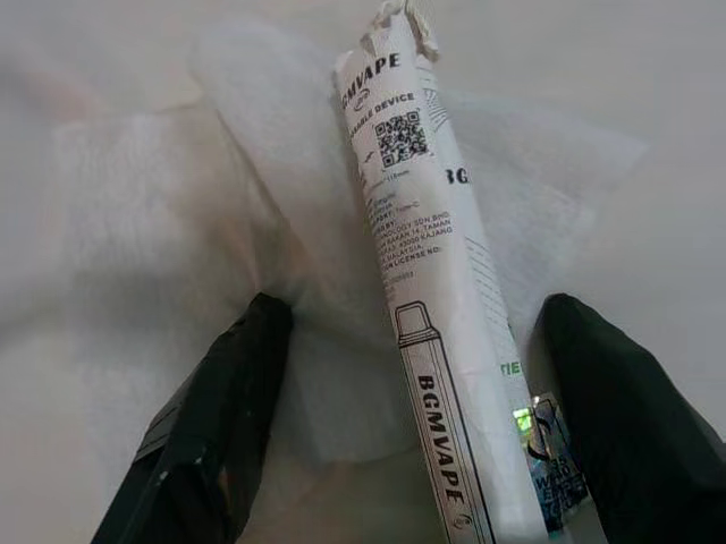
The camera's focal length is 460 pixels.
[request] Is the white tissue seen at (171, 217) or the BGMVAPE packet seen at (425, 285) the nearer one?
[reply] The BGMVAPE packet
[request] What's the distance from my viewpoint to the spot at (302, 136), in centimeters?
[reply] About 10.3 centimeters
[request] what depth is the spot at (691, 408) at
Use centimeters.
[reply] About 6.5 centimeters
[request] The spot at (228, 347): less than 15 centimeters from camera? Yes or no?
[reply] Yes
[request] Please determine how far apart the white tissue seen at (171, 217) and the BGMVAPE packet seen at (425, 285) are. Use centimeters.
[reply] About 5.9 centimeters
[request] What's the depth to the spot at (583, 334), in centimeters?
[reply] About 8.1 centimeters
